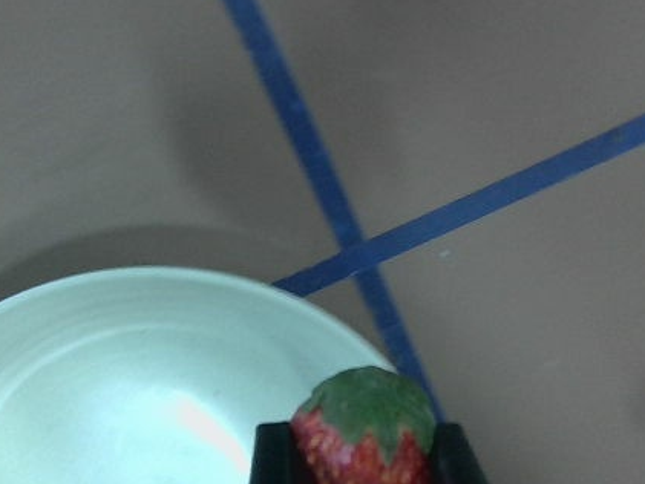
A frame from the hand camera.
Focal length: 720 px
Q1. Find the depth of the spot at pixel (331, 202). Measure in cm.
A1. about 24.5 centimeters

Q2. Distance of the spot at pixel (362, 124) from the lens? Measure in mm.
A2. about 239 millimeters

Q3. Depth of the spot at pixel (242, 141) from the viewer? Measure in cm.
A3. about 23.5 centimeters

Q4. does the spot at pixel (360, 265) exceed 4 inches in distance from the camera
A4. yes

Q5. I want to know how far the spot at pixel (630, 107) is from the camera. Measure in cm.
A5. about 25.1 centimeters

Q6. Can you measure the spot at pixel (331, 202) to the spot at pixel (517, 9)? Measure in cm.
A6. about 8.6 centimeters

